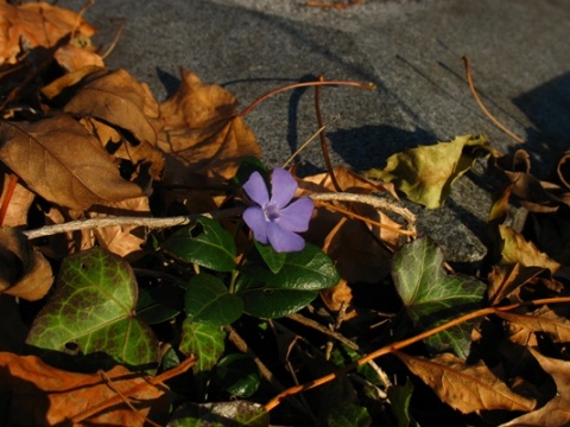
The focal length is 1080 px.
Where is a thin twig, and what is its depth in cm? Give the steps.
Location: (485, 108)
Edges: (462, 58), (519, 142)
Size in pixels = √((519 - 462)² + (142 - 58)²) = 102 px
Physical size ≈ 5.7 cm
Depth = focal length · physical size / size in pixels = 1080 · 5.7 / 102 = 60.4 cm
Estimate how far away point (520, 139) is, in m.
0.600
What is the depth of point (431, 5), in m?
0.710
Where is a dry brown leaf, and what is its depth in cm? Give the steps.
Location: (466, 384)
Edges: (397, 355), (531, 409)
Size in pixels = √((531 - 397)² + (409 - 355)²) = 144 px
Physical size ≈ 5.9 cm
Depth = focal length · physical size / size in pixels = 1080 · 5.9 / 144 = 44.2 cm
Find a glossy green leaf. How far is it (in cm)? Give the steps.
Location: (94, 313)
Edges: (59, 272), (144, 368)
Size in pixels = √((144 - 59)² + (368 - 272)²) = 128 px
Physical size ≈ 5.0 cm
Depth = focal length · physical size / size in pixels = 1080 · 5.0 / 128 = 42.2 cm
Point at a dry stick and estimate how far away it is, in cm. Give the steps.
Location: (215, 214)
Edges: (23, 231), (407, 210)
Size in pixels = √((407 - 23)² + (231 - 210)²) = 385 px
Physical size ≈ 15.5 cm
Depth = focal length · physical size / size in pixels = 1080 · 15.5 / 385 = 43.5 cm
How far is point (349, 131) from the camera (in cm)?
56.5
